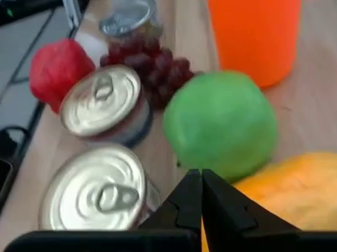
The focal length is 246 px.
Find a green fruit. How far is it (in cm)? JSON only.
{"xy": [221, 125], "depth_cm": 14.6}
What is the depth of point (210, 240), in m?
0.085
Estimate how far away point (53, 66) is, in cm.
25.5
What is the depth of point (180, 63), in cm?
23.4
